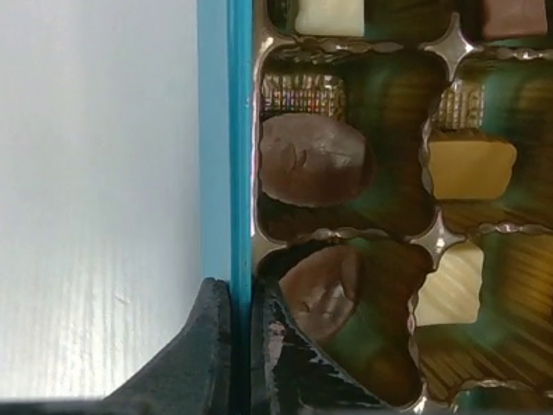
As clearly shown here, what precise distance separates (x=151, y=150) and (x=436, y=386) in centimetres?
15.1

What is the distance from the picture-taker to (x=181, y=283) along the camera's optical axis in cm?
25.6

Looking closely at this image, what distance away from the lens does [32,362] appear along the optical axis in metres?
0.244

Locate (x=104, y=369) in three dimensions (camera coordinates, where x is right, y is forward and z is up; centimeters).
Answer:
(-7.2, 24.8, -6.7)

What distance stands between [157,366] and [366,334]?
0.305 feet

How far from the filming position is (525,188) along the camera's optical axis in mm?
182

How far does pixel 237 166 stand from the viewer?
0.383 feet

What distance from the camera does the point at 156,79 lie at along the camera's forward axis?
0.262 meters

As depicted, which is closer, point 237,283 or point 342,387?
point 342,387

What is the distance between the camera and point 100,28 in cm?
25.9

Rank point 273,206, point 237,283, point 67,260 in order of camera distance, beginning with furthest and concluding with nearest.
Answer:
point 67,260 → point 273,206 → point 237,283

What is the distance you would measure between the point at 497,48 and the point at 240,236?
0.322 feet

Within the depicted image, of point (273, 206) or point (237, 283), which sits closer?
point (237, 283)

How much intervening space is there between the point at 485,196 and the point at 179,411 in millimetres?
133

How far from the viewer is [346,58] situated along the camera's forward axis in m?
0.165

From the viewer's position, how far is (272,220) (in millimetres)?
163

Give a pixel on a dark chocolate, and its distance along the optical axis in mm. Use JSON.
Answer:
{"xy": [319, 289], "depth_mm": 165}

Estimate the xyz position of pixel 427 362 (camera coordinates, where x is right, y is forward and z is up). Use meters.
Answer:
(0.044, 0.176, -0.045)
